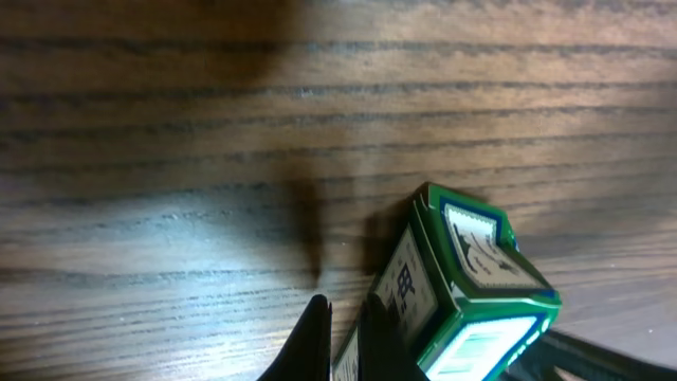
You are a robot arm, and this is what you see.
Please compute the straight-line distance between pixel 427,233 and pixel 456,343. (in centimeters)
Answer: ~2.4 cm
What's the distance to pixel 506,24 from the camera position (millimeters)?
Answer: ~61 mm
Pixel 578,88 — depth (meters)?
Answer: ~0.076 m
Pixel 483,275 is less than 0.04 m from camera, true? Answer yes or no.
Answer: No
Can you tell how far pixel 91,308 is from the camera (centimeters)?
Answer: ~8.0 cm
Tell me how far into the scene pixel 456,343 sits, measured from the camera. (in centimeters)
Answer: ~7.1 cm
